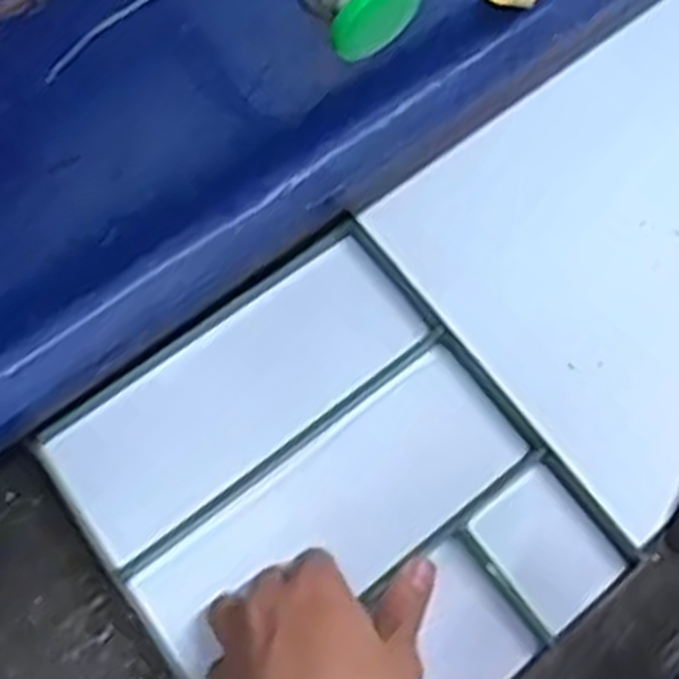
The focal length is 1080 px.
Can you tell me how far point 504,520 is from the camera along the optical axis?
0.547m

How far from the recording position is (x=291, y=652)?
1.515 ft

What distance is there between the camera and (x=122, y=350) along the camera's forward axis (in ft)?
1.576

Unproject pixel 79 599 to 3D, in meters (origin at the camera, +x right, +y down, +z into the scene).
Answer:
(-0.126, 0.123, 0.571)

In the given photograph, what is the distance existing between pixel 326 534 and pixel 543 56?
0.882 ft

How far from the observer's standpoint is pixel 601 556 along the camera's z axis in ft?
1.827

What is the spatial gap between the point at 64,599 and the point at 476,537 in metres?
0.204

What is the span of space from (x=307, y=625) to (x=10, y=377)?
159mm

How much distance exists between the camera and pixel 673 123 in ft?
5.758

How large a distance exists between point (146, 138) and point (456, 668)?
29.2cm

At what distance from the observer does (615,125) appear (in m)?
1.768

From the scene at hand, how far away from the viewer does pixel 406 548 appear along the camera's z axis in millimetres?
575

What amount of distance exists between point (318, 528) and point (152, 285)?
6.79 inches

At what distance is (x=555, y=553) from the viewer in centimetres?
55.0

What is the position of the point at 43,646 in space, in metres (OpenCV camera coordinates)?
(-0.140, 0.142, 0.563)

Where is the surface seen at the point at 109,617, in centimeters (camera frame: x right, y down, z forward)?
(-10.9, 13.0, 56.2)

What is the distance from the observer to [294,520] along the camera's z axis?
1.898 feet
